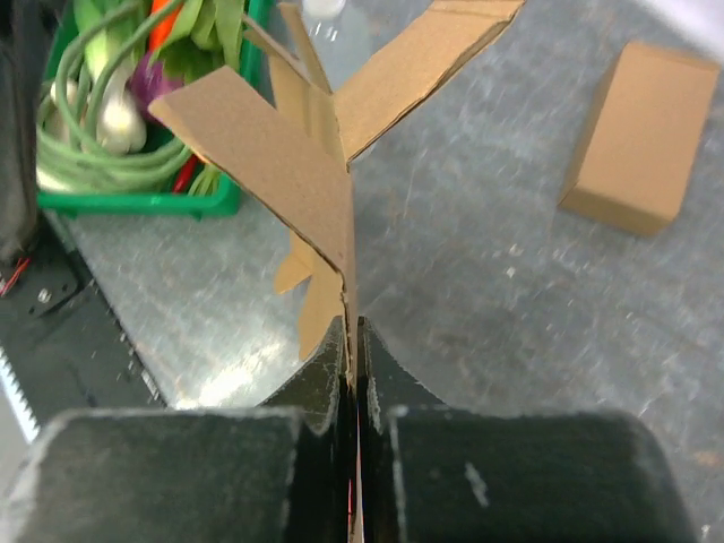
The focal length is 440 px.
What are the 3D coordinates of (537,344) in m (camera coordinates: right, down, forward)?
(0.170, 0.069, 0.421)

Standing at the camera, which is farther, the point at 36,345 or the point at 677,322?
the point at 36,345

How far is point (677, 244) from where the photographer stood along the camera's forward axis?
43.7 centimetres

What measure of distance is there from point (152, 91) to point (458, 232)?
350 millimetres

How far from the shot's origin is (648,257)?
0.436 m

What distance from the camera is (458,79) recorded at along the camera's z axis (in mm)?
517

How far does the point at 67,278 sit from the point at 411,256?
0.370m

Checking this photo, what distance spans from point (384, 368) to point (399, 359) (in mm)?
337

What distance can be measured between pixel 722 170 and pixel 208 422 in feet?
1.924

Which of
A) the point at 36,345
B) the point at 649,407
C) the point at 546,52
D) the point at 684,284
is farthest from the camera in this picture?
the point at 546,52

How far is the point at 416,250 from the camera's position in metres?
0.459

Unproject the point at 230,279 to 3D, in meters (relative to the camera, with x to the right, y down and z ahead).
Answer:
(-0.137, 0.008, 0.467)

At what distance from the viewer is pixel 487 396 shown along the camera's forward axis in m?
0.412

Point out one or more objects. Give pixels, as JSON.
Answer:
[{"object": "sheet", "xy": [270, 147]}]

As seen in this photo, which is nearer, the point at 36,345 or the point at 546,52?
the point at 36,345

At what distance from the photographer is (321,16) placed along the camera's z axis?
562 mm

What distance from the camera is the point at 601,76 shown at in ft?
1.644

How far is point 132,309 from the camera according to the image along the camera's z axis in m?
0.467
